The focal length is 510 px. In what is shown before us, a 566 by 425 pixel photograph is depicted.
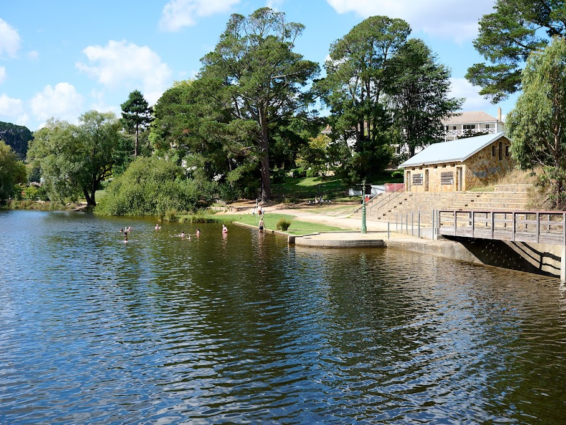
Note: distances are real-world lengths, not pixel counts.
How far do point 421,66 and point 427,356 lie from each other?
66.2 metres

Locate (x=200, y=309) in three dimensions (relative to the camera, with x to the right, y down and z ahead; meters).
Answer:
(-2.94, 3.46, 18.18)

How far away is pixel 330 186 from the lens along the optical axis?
7800 cm

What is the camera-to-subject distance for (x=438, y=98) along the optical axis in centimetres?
7323

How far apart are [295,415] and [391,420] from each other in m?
1.88

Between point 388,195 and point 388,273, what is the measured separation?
29187mm

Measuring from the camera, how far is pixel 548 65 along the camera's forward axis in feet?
103

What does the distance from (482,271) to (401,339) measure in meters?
12.7

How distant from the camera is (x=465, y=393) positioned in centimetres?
1115

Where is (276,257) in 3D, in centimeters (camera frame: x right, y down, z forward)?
(-40, 261, 2979)

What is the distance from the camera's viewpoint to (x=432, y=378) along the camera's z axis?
1194cm

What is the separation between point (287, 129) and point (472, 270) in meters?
48.1

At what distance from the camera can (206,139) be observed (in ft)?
236

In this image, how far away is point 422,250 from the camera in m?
31.0

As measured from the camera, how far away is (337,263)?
27380 mm

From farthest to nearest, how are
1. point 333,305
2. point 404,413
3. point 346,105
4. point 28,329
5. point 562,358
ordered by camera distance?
point 346,105, point 333,305, point 28,329, point 562,358, point 404,413

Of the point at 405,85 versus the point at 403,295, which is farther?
the point at 405,85

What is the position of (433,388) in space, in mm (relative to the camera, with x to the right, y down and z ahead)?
(3369, 3948, 11368)

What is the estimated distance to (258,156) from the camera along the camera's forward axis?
2646 inches

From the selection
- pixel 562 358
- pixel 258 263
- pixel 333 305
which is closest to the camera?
pixel 562 358

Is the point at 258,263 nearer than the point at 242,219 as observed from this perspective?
Yes

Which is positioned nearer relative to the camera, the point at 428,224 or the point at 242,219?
the point at 428,224

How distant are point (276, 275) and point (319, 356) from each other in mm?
11060
